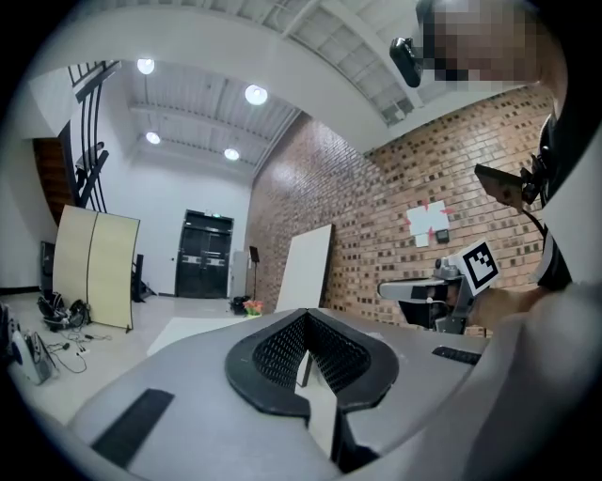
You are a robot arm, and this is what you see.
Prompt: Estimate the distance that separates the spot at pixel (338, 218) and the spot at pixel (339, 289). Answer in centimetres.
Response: About 82.8 centimetres.

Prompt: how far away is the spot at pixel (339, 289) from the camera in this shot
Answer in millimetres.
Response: Close to 1495 millimetres.

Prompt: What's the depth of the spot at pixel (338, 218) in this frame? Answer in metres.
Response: Maybe 1.666 metres.

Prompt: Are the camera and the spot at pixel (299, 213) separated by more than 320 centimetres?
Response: no

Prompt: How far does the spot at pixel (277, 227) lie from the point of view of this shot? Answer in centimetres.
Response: Somewhere near 308.0 centimetres.

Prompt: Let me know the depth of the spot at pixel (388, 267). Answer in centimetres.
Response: About 110.4 centimetres from the camera.

